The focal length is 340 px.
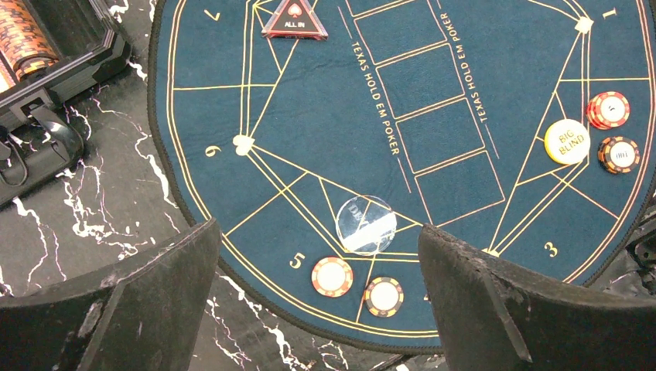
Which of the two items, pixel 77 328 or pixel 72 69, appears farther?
pixel 72 69

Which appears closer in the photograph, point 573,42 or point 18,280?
point 18,280

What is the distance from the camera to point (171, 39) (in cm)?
35.4

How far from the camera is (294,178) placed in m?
0.356

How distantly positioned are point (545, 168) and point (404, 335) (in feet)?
0.799

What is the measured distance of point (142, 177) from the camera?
35.3 centimetres

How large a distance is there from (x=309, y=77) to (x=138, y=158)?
0.660 ft

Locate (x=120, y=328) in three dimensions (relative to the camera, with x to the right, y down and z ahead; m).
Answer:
(-0.047, 0.033, 0.078)

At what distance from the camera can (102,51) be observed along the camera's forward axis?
12.11 inches

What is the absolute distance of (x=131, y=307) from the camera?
0.269 feet

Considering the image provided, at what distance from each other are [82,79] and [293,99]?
210 mm

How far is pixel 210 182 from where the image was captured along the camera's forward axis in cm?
35.0

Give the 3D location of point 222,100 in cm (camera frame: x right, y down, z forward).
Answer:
(-10.6, -9.4, 35.5)

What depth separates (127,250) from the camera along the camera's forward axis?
0.349 metres

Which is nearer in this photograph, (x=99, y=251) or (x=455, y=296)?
(x=455, y=296)

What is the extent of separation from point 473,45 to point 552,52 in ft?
0.308

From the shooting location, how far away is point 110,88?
356mm

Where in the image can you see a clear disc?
(366, 225)
